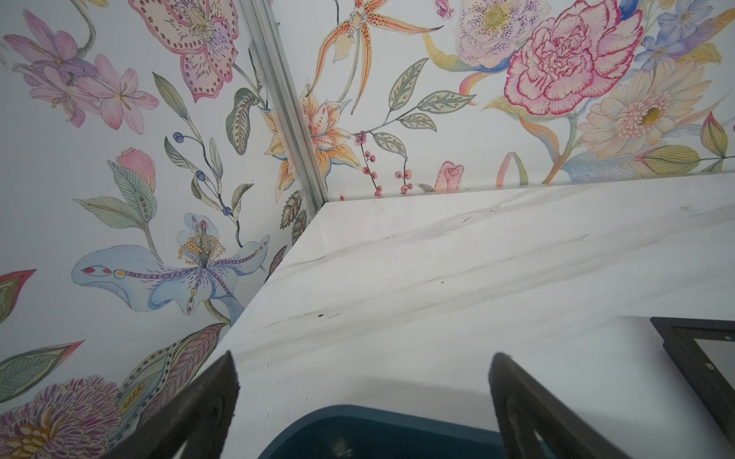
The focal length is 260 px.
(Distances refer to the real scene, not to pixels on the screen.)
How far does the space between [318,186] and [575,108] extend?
45.5 centimetres

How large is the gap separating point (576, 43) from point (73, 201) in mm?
605

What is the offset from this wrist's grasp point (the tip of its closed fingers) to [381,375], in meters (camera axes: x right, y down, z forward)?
(0.016, 0.070, 0.126)

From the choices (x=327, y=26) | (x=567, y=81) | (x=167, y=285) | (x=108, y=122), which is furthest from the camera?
(x=327, y=26)

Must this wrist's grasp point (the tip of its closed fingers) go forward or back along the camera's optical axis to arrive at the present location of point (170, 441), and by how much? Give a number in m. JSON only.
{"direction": "back", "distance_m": 0.031}

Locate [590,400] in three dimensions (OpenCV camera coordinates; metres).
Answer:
(0.154, 0.112, 0.175)

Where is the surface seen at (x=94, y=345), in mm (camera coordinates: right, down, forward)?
(-248, 106, 238)

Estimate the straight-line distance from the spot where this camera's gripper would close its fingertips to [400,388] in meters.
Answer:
0.139

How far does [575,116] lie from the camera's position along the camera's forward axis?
1.296ft

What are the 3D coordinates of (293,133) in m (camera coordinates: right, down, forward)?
(-0.136, -0.161, 0.496)

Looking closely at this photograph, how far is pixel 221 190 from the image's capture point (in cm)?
36.8

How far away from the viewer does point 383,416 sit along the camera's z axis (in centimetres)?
13.5

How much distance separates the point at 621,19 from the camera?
33.5 centimetres

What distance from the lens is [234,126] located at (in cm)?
38.9

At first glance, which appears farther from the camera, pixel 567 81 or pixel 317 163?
pixel 317 163

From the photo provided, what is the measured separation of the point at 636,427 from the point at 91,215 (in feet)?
1.462

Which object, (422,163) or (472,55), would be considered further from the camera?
(422,163)

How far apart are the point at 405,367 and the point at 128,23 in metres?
0.419

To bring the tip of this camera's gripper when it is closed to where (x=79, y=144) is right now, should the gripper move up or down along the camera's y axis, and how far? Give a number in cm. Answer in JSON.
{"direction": "up", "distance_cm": 11.7}

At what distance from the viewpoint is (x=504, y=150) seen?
44.2 centimetres

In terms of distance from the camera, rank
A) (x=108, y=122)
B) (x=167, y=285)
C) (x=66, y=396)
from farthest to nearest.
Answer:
(x=167, y=285)
(x=108, y=122)
(x=66, y=396)

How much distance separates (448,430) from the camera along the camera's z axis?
4.87 inches

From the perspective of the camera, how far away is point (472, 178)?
47.7 cm

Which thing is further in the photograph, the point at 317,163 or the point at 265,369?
the point at 317,163

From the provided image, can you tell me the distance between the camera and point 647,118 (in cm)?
37.3

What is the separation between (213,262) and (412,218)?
29.6cm

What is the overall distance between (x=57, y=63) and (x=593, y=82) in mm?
614
